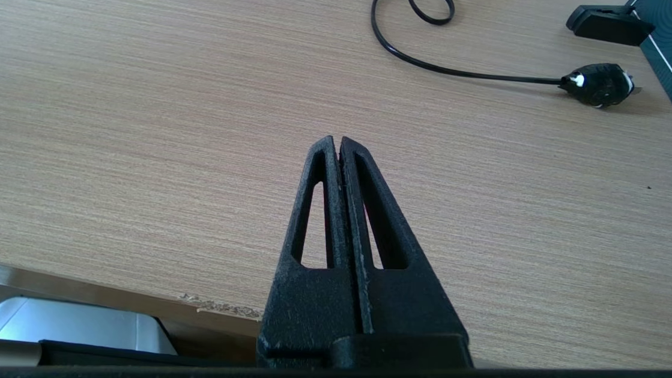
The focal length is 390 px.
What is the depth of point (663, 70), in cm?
32.3
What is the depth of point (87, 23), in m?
0.300
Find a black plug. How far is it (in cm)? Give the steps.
Pixel: (598, 82)
Edges: (591, 64), (602, 108)
Size in the image = sqrt((602 - 591)^2 + (108 - 64)^2) = 45 px
True size ≈ 3.5 cm
Distance = focal length * true size / size in the image = 390 * 3.5 / 45 = 30.3 cm
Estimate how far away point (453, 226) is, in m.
0.221
